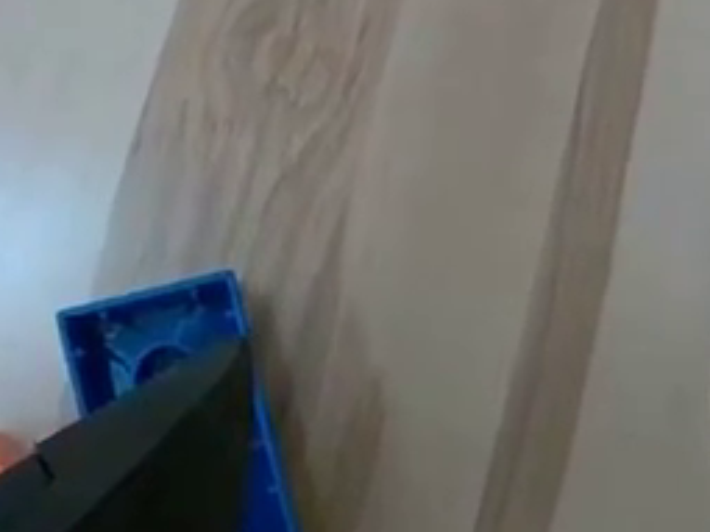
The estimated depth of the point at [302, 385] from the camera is 18.8 cm.
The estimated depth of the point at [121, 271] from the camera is 18.7 cm.
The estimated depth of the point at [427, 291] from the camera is 19.3 cm.
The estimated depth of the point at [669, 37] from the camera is 20.6 cm.
